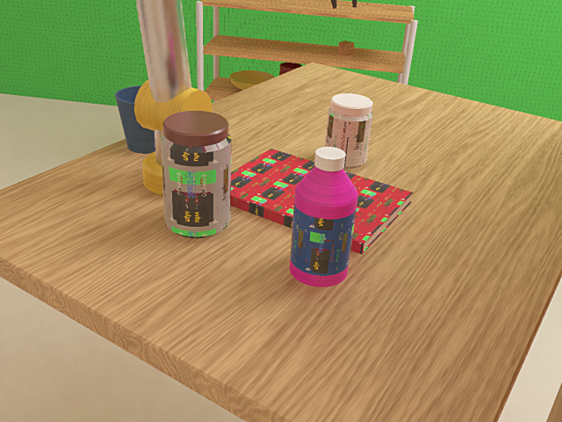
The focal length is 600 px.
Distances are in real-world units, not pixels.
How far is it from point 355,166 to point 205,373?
461 millimetres

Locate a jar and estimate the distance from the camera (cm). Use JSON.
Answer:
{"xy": [196, 173], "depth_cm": 66.7}

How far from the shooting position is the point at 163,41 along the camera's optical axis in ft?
2.298

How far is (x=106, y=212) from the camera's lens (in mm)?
757

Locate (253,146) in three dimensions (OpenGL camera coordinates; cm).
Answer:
(-4.4, 10.2, -95.5)

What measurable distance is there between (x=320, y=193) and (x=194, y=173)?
0.153 metres

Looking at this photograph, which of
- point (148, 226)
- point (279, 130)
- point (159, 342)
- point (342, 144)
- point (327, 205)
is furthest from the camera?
point (279, 130)

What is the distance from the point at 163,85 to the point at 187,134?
11.7 cm

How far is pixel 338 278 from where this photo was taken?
649mm

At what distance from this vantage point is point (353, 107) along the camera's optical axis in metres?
0.854

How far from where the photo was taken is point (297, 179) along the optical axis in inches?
32.62

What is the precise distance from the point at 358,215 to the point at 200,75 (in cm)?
146.9

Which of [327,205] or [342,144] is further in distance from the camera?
[342,144]

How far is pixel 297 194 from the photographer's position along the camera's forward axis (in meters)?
0.615

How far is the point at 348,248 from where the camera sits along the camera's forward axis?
639 millimetres

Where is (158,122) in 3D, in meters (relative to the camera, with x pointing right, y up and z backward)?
(-0.154, 0.111, -0.759)

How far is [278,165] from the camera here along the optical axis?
86.4cm

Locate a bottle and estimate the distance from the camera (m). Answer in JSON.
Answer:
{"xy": [323, 221], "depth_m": 0.606}

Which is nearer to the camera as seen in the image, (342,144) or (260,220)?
(260,220)
